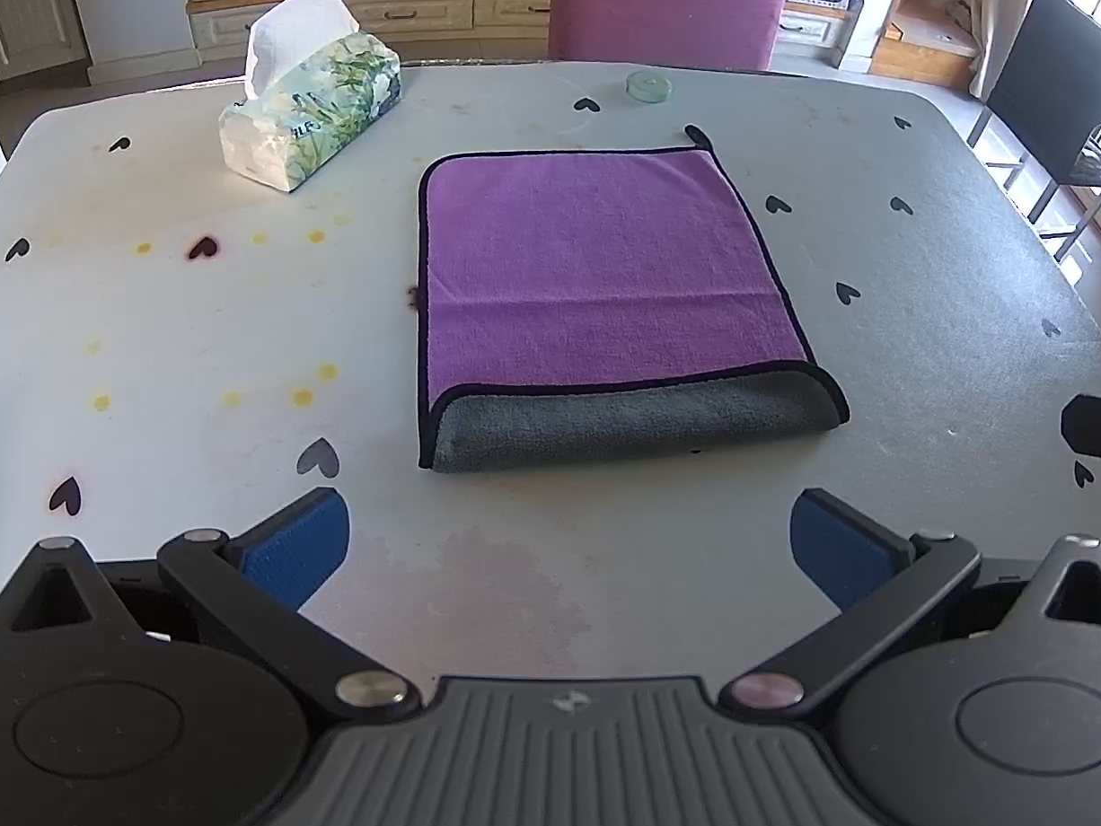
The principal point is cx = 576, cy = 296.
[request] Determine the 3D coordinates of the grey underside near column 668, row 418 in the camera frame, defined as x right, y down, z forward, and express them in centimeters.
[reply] 6.5, 5.3, 43.2
